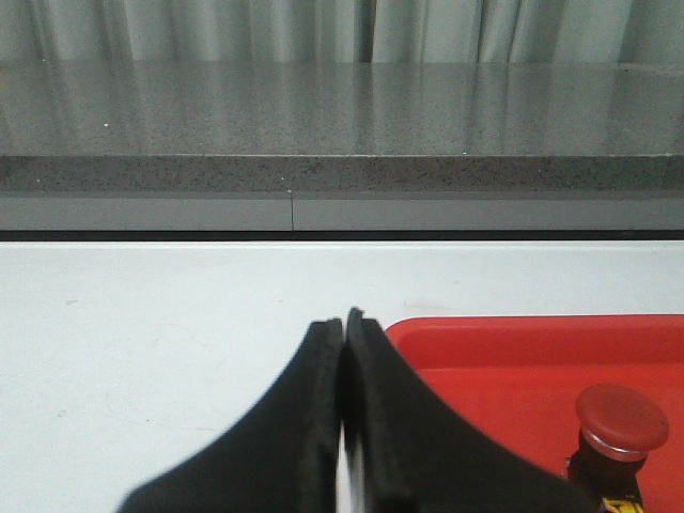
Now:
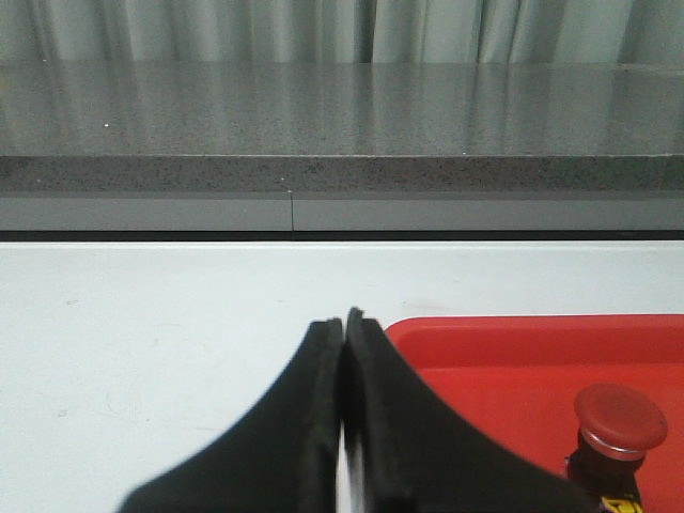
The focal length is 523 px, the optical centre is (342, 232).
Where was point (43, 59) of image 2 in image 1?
[42, 59]
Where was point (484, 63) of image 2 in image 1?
[484, 63]
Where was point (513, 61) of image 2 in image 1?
[513, 61]
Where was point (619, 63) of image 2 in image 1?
[619, 63]
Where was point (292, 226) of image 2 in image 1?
[292, 225]
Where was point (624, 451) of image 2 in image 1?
[625, 452]
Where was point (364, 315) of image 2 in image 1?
[365, 315]
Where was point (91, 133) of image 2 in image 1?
[90, 132]
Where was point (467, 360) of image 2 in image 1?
[468, 360]
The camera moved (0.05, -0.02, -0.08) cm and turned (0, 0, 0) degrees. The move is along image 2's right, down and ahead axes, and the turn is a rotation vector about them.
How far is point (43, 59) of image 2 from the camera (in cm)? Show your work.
Match in image 1: (42, 59)
Lens distortion: small
Without the rotation = (42, 59) rotated by (0, 0, 0) degrees = (42, 59)
Disparity in x = 42 − 43 = -1 px, too small to triangulate
Depth ≈ 112.0 cm
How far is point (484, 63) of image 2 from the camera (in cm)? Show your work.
Match in image 1: (484, 63)
Lens distortion: small
Without the rotation = (484, 63) rotated by (0, 0, 0) degrees = (484, 63)
Disparity in x = 484 − 484 = 0 px, too small to triangulate
Depth ≈ 106.1 cm
